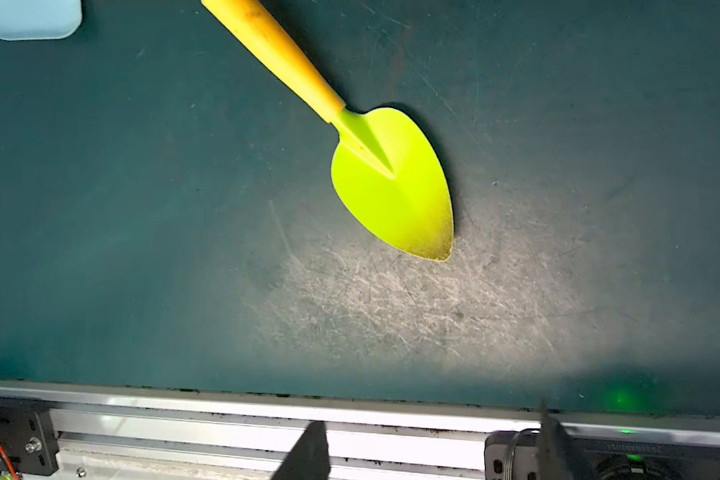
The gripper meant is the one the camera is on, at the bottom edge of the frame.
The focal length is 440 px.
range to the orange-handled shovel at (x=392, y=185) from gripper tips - 0.21 meters.
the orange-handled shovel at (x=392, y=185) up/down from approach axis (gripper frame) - Down 0.03 meters.
